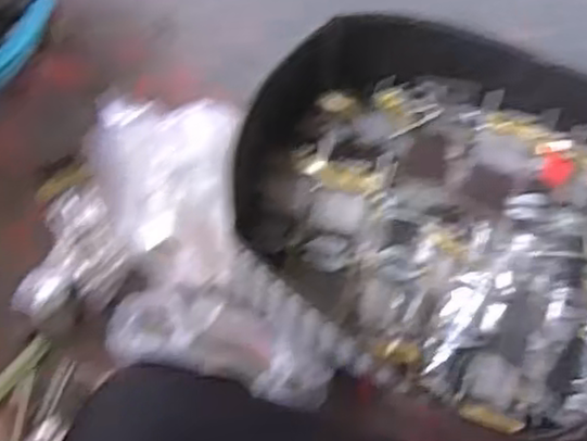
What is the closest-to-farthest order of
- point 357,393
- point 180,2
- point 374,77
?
point 357,393 < point 374,77 < point 180,2

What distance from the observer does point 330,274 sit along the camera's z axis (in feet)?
2.575

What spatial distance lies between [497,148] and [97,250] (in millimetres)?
454

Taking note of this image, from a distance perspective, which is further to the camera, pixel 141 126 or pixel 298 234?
pixel 141 126

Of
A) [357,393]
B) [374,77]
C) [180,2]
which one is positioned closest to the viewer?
[357,393]

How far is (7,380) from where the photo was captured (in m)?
0.820

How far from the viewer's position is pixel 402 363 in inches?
29.85

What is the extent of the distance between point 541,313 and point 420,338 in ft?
0.398

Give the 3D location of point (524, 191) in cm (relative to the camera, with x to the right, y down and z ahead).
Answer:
(24.5, -3.1, 82.4)

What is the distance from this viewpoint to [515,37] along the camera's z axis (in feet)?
3.220

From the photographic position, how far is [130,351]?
67.3cm

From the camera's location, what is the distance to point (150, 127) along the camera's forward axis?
89.4 cm

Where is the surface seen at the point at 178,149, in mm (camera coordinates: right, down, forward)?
(-133, -83, 899)

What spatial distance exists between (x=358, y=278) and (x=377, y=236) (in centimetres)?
4.8

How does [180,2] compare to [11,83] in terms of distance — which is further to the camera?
[180,2]

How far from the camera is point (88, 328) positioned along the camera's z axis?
2.727 ft

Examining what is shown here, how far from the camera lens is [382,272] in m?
0.785

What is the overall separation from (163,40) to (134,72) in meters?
0.067

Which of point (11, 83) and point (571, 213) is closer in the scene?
point (571, 213)

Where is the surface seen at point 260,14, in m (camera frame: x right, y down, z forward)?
(-0.044, -0.279, 1.048)

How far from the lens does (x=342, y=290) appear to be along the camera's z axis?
78.6 cm

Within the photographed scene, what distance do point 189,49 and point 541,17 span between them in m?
0.477

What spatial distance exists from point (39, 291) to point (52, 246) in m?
0.061
